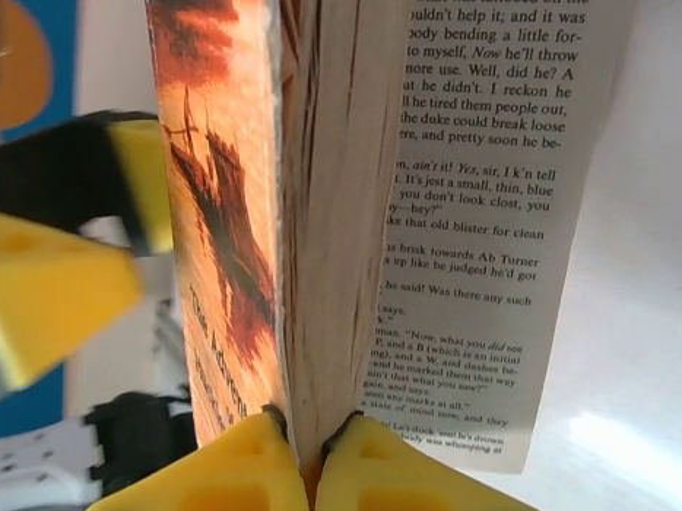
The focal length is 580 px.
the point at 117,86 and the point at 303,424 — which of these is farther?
the point at 117,86

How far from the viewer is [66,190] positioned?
0.221 m

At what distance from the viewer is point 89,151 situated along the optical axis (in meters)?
0.227

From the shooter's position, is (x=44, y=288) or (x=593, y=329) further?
(x=593, y=329)

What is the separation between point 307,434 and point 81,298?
8.2cm

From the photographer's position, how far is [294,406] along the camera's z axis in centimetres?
8.0

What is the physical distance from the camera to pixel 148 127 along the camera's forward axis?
8.77 inches

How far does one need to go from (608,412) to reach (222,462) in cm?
23.1

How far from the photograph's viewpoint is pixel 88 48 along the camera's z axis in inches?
27.05

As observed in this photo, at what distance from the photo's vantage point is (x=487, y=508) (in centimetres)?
6.6

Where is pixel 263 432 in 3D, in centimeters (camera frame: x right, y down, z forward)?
(-1.1, 2.6, 8.4)

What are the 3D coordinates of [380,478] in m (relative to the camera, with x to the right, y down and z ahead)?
(0.005, 0.028, 0.073)

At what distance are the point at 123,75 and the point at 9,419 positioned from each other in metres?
0.480

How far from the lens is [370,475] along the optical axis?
0.241ft

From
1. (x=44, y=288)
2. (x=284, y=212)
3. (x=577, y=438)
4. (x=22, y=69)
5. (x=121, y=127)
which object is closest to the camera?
(x=284, y=212)

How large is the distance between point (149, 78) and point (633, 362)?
0.671m

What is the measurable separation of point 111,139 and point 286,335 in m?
0.177

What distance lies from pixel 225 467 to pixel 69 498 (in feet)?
1.527

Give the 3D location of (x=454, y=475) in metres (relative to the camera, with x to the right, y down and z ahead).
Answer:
(0.014, 0.028, 0.074)

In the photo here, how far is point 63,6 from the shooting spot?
663 mm

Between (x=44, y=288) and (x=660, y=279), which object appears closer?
(x=44, y=288)

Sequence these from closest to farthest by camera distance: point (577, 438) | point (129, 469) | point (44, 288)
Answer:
1. point (44, 288)
2. point (577, 438)
3. point (129, 469)

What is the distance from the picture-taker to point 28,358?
5.36 inches
